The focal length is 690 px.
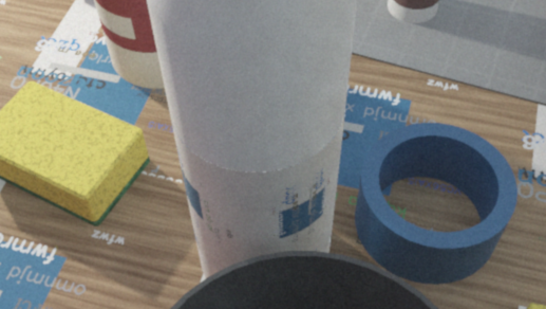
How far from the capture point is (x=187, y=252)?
47.0cm

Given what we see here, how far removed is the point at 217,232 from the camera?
1.233 feet

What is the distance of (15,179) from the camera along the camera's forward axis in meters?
0.49

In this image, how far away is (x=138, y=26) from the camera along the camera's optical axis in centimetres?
51.1

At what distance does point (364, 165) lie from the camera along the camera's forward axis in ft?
1.49

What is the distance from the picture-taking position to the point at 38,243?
0.48 m

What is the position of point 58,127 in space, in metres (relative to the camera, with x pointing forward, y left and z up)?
(0.491, 0.154, 0.019)

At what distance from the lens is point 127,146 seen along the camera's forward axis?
18.90 inches

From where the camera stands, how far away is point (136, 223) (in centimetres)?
48.5

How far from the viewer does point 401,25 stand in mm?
600
